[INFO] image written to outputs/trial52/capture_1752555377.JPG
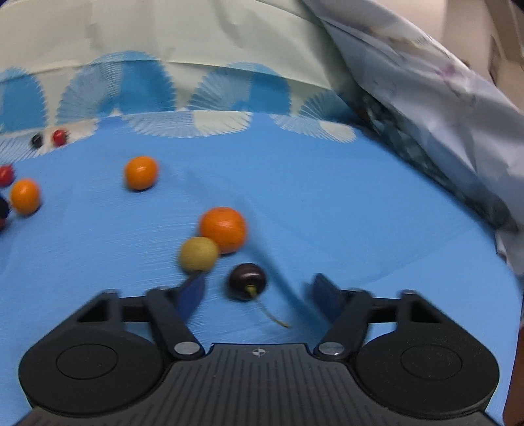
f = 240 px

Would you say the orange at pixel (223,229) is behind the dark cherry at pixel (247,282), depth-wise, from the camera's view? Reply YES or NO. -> YES
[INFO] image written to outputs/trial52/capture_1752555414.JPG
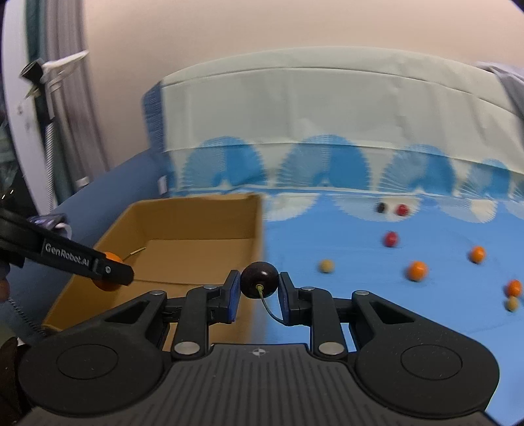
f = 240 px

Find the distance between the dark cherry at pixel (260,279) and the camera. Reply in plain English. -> That's 5.3 inches.
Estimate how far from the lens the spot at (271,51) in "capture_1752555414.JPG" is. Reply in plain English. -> That's 22.8 inches.
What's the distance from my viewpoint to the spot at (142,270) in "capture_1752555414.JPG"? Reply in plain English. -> I'd estimate 17.5 inches.
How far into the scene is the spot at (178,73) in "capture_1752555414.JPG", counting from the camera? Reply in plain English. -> Estimated at 25.5 inches.
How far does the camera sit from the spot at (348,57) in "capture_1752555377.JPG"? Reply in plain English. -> Its depth is about 21.5 inches.
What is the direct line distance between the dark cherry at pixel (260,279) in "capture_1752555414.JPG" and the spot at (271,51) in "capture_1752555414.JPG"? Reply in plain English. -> Roughly 26.7 inches in a straight line.
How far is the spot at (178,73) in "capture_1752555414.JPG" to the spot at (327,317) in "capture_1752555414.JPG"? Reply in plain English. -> They're about 31.9 inches apart.
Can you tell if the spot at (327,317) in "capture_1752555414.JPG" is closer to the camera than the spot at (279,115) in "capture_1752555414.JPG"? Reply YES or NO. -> YES
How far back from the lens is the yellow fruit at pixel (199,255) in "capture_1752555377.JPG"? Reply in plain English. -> About 5.9 inches.
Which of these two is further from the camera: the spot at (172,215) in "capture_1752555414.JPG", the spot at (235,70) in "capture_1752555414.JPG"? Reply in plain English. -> The spot at (235,70) in "capture_1752555414.JPG" is the more distant one.
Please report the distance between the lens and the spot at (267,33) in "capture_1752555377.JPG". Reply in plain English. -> Close to 18.3 inches.
